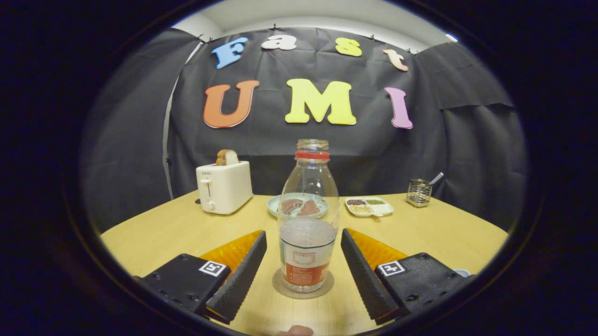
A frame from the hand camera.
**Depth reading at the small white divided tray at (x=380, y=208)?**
~0.443 meters

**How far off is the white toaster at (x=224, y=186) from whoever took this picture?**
~0.389 meters

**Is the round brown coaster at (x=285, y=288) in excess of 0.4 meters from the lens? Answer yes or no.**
no

